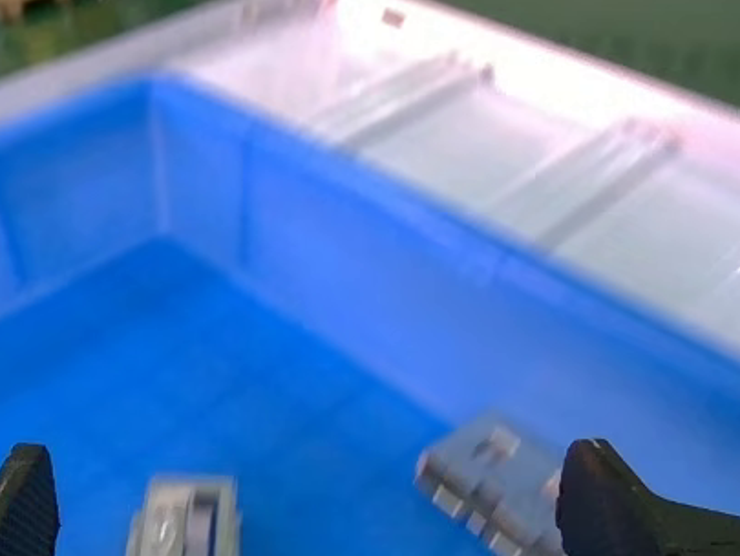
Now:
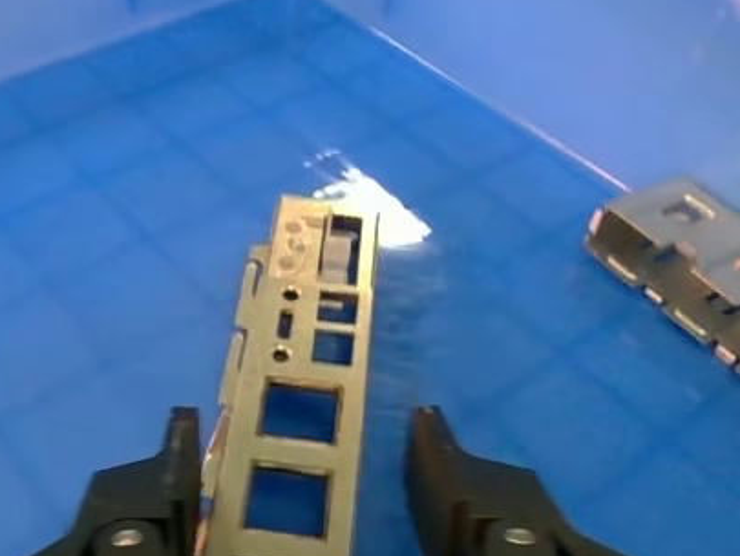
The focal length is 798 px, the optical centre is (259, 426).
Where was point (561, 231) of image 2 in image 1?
[398, 469]
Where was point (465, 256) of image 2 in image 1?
[318, 502]
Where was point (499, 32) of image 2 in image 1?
[334, 295]
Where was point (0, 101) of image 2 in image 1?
out of view
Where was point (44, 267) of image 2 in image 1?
out of view
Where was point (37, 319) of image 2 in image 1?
out of view
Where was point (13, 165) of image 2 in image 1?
out of view
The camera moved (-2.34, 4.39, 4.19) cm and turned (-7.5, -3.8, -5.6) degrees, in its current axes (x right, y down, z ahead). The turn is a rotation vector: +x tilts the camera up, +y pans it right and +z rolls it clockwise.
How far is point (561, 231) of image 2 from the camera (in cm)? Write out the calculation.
In image 1: (398, 469)
Lens distortion: small
Without the rotation = (398, 469) rotated by (7.5, 3.8, 5.6) degrees = (453, 381)
Disparity in y = 381 - 231 = 150 px
Pixels from centre = 381 - 426 = -45 px
Depth = (focal length * move down - pixels from centre * move ahead) / disparity = (798 * 4.39 - (-45) * 4.19) / 150 = (3503.22 - (-188.55)) / 150 = 3691.77 / 150 = 24.6 cm
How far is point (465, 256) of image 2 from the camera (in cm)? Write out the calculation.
In image 1: (318, 502)
Lens distortion: small
Without the rotation = (318, 502) rotated by (7.5, 3.8, 5.6) degrees = (369, 406)
Disparity in y = 406 - 256 = 150 px
Pixels from centre = 406 - 426 = -20 px
Depth = (focal length * move down - pixels from centre * move ahead) / disparity = (798 * 4.39 - (-20) * 4.19) / 150 = (3503.22 - (-83.8)) / 150 = 3587.02 / 150 = 23.9 cm
